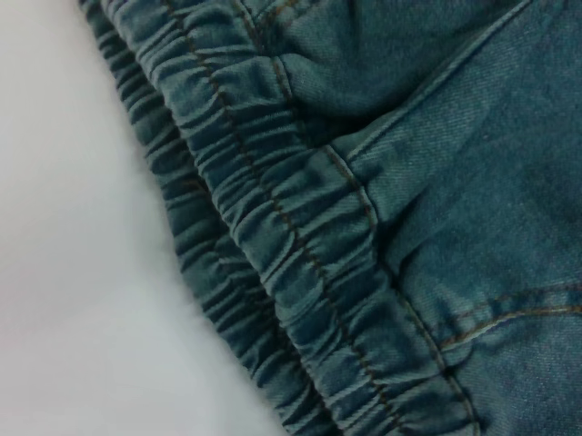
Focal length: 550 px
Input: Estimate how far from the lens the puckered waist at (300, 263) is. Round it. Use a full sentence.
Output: The puckered waist at (300, 263) appears at a camera distance of 19 centimeters.
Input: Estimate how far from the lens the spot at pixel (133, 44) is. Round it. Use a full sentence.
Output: The spot at pixel (133, 44) appears at a camera distance of 20 centimeters.
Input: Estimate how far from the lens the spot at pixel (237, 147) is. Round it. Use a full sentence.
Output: The spot at pixel (237, 147) appears at a camera distance of 20 centimeters.
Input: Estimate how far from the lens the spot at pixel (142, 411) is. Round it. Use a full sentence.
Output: The spot at pixel (142, 411) appears at a camera distance of 20 centimeters.
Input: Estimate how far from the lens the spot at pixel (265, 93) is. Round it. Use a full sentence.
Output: The spot at pixel (265, 93) appears at a camera distance of 20 centimeters.
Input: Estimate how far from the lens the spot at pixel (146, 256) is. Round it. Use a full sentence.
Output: The spot at pixel (146, 256) appears at a camera distance of 21 centimeters.
